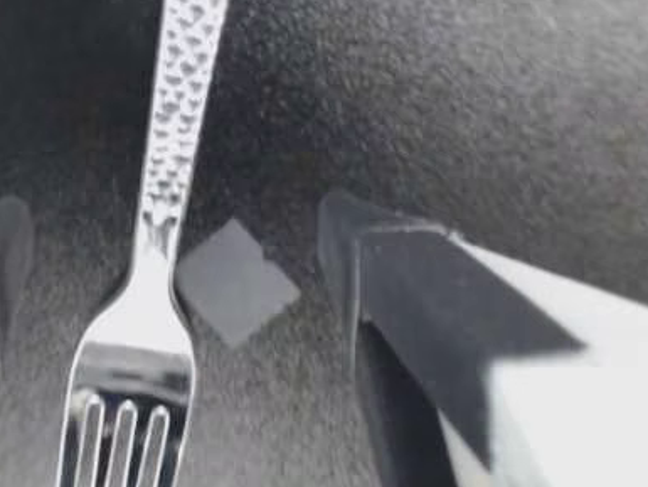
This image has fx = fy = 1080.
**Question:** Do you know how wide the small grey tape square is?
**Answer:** 0.8 in.

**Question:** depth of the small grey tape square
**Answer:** 8.4 in.

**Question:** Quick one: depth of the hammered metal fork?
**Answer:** 7.9 in.

